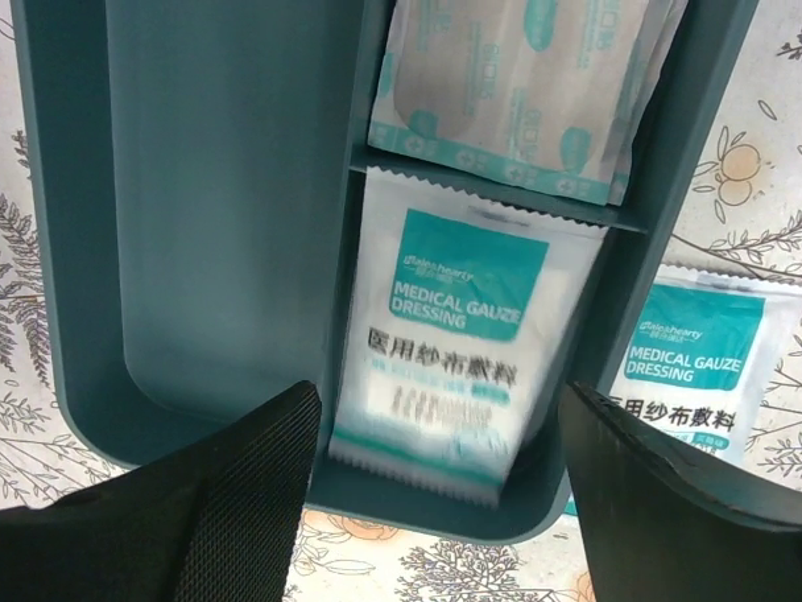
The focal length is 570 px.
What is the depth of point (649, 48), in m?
0.136
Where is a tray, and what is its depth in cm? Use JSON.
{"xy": [197, 99], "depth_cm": 15.6}
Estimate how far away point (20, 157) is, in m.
0.168
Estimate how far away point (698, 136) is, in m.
0.135
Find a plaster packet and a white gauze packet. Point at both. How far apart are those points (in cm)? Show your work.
Plaster packet: at (508, 75), depth ≈ 14.1 cm
White gauze packet: at (472, 267), depth ≈ 15.5 cm
Offset across the image ≈ 4.7 cm
Depth offset = 15.5 − 14.1 = 1.4 cm
Distance = √(offset across the image² + depth offset²) = √(4.7² + 1.4²) = 4.9 cm
